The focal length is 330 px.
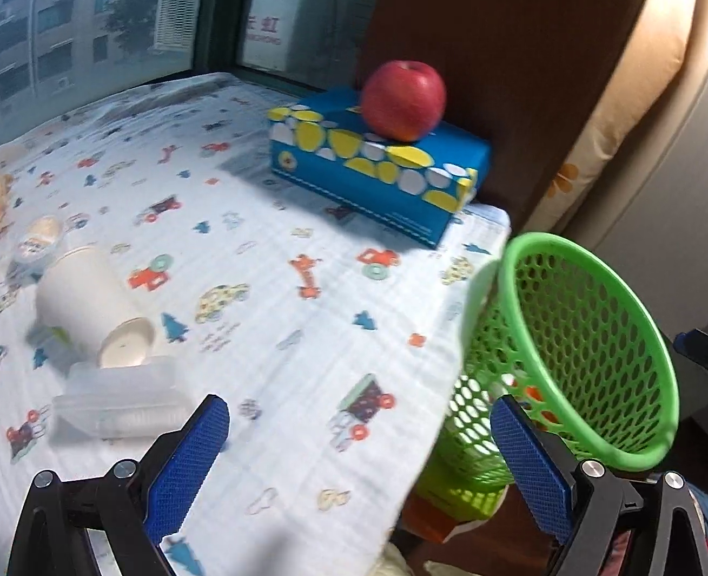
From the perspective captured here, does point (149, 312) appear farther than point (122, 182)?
No

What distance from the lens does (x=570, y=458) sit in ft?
0.221

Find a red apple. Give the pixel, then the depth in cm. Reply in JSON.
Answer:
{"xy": [405, 98], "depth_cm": 26.2}

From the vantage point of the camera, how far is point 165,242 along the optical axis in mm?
278

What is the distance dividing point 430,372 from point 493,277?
14.3 centimetres

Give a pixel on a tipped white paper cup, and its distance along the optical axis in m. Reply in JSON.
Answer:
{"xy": [88, 306], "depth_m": 0.162}

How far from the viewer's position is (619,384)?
309mm

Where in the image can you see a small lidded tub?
[37, 244]

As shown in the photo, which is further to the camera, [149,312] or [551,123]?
[551,123]

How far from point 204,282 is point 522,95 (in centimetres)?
40.1

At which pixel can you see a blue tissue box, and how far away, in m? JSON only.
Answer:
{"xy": [375, 165], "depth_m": 0.301}

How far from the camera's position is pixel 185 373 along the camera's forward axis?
205mm

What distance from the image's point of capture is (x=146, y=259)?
10.25 inches

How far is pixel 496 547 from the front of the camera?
2.013ft

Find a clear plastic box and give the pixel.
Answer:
(121, 405)

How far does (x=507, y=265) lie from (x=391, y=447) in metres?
0.176

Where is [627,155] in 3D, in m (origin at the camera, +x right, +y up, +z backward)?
(0.614, 0.311, -0.519)

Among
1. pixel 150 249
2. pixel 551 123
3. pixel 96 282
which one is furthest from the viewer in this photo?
pixel 551 123

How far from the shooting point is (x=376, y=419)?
0.691ft

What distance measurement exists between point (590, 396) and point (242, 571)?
0.444 metres

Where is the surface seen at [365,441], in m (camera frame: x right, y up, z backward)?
(0.007, -0.099, -0.199)

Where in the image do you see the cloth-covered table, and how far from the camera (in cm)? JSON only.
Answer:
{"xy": [278, 290], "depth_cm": 26.9}

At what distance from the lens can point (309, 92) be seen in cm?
59.8
